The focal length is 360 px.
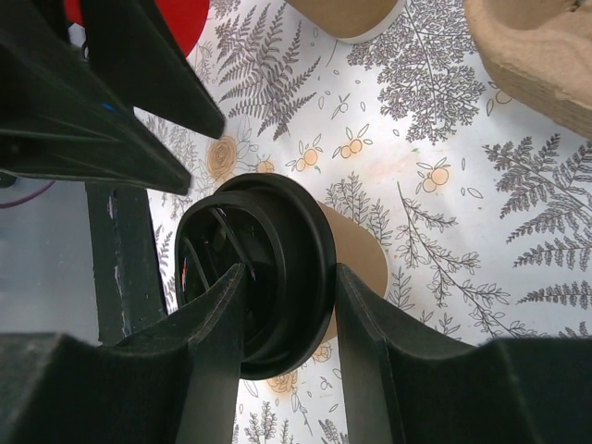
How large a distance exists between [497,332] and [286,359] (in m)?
0.114

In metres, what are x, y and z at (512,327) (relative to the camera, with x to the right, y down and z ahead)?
(0.108, 0.051, 0.179)

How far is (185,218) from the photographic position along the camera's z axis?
160mm

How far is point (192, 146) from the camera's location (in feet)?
1.160

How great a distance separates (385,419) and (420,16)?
0.244m

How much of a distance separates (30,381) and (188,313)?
0.204ft

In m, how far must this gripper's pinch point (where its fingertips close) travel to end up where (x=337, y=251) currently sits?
0.025

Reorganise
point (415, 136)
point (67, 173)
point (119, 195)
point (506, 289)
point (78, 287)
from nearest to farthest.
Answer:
point (67, 173) → point (506, 289) → point (415, 136) → point (119, 195) → point (78, 287)

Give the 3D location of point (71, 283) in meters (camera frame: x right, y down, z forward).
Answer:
(-0.298, 0.076, 0.478)

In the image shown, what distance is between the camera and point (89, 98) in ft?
0.438

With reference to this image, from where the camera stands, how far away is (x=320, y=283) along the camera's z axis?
0.448 ft

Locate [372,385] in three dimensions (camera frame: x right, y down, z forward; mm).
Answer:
(15, 32, 73)

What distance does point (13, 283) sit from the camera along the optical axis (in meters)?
0.607

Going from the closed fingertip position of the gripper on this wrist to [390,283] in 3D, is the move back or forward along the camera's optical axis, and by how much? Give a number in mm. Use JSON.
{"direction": "forward", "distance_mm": 70}

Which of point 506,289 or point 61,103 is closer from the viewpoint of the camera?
point 61,103

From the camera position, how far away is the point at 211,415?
0.251 ft

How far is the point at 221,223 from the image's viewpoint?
149 millimetres

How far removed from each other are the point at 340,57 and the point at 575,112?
17.4cm

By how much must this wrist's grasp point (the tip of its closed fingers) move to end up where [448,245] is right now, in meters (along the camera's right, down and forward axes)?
(0.086, -0.008, 0.053)

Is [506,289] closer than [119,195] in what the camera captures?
Yes

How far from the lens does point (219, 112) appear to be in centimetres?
19.5

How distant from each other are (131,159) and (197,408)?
0.405 feet

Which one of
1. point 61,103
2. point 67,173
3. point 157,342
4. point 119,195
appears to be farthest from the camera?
point 119,195

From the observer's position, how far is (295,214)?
14.5 centimetres

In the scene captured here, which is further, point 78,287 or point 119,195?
point 78,287

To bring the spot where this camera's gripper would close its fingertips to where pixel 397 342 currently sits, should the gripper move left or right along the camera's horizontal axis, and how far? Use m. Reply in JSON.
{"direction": "right", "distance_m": 0.021}

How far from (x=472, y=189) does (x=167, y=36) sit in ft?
0.574
